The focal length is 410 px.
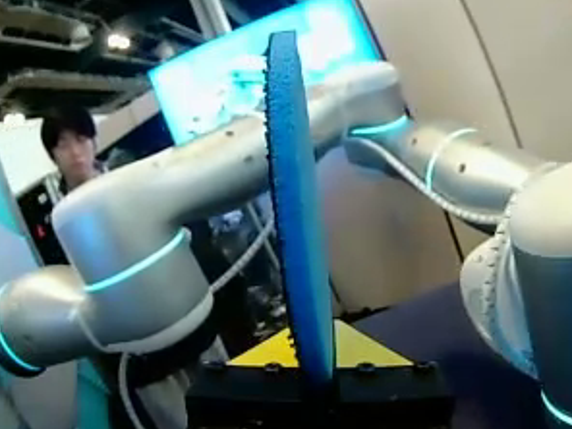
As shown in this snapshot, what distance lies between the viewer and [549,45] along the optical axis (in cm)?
188.1

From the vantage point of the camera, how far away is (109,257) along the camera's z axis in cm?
36.3

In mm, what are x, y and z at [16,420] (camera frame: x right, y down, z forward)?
(-337, 262, 376)

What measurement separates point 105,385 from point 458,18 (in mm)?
3181

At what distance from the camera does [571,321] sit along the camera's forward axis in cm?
13.0

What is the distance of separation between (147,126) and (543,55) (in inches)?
96.25

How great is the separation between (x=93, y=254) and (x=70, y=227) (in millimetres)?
35

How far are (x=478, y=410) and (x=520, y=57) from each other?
2.12 m

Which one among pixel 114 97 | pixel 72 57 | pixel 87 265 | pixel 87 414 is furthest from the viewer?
pixel 114 97

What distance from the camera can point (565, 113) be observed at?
1971 mm

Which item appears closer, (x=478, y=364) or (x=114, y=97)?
(x=478, y=364)

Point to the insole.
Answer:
[298, 184]

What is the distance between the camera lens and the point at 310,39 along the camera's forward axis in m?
1.75

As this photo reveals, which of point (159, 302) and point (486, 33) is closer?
point (159, 302)

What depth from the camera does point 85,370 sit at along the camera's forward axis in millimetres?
2301

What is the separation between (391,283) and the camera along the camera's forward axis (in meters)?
2.17

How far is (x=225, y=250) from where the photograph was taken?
7.805 feet

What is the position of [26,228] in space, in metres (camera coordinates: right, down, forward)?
(-1.719, 0.137, 2.296)
